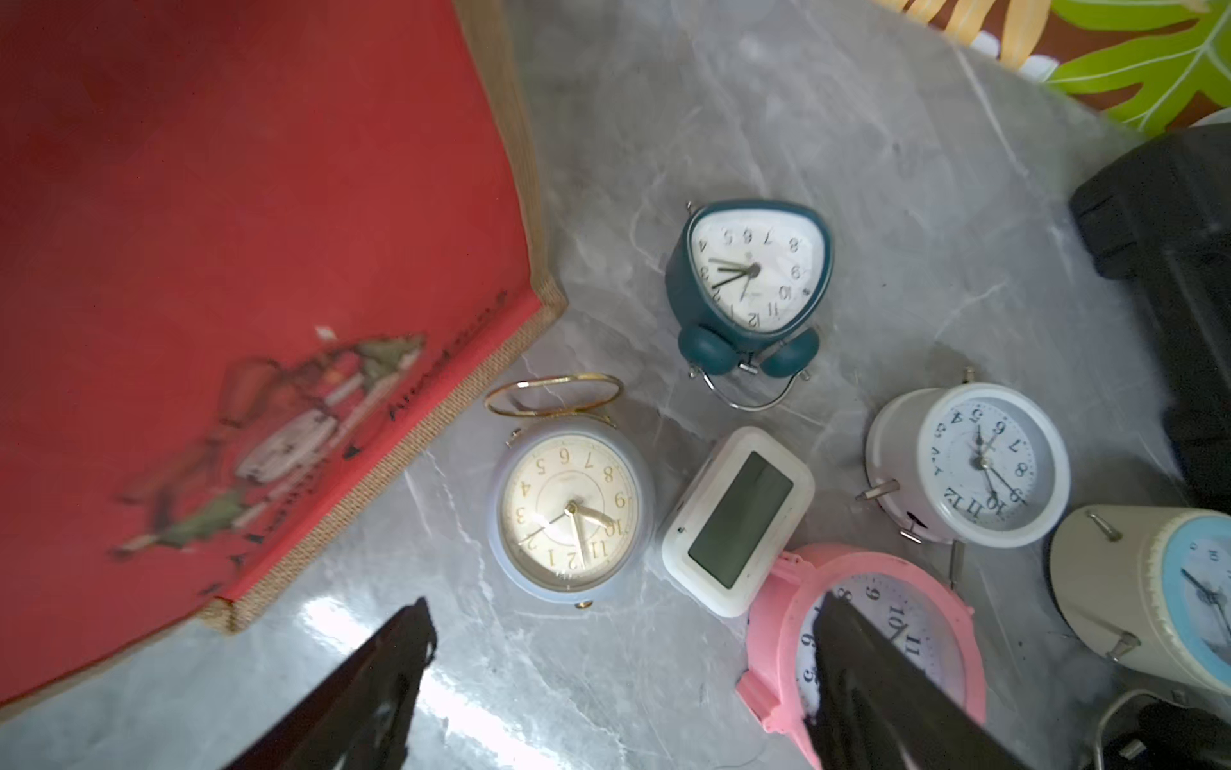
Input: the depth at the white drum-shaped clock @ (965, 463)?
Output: 24.0 cm
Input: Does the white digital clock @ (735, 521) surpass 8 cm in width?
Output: no
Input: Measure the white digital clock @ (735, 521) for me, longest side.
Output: 8.9 cm
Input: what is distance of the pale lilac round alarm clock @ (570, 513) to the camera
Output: 21.3 cm
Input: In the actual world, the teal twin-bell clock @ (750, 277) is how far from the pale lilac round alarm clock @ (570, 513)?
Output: 15.8 cm
